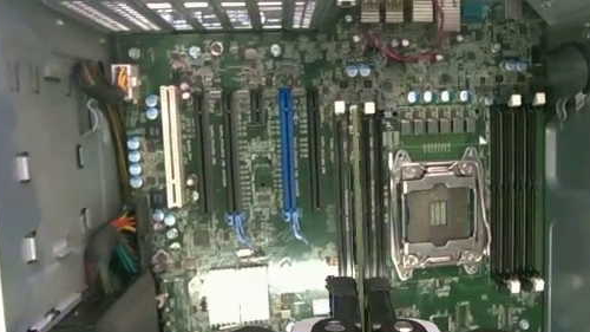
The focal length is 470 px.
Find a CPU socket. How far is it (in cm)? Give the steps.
Position in the image: (439, 215)
Edges: (435, 162), (441, 265)
Span in the image = √((441 − 435)² + (265 − 162)²) = 103 px
True span ≈ 8.2 cm
Depth = focal length × true span ÷ span in the image = 470 × 8.2 ÷ 103 = 37.4 cm
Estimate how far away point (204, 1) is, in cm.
25.7
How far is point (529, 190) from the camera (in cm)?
37.7
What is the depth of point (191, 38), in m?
0.34
